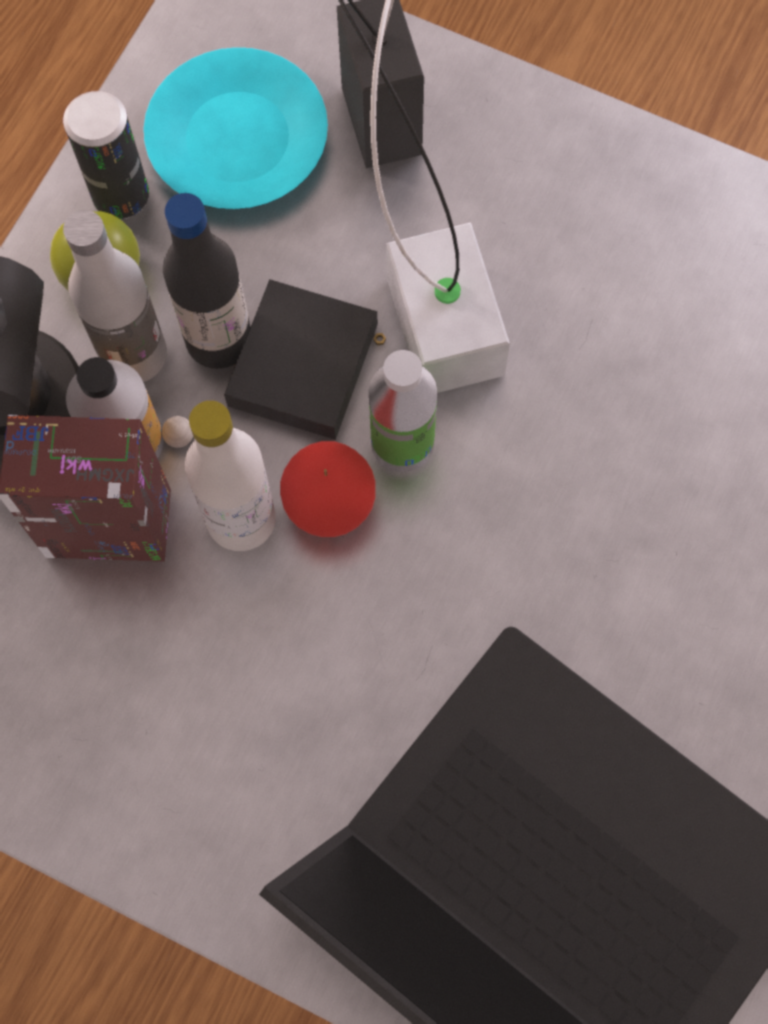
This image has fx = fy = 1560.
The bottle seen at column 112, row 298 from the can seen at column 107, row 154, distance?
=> 0.5 feet
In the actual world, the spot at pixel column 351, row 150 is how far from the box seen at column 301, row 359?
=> 0.7 feet
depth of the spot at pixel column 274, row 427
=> 4.5 feet
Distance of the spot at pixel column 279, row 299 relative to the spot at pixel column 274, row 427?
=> 0.4 feet
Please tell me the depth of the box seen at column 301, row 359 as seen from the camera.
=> 4.4 feet
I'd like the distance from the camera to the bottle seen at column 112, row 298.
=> 4.1 feet
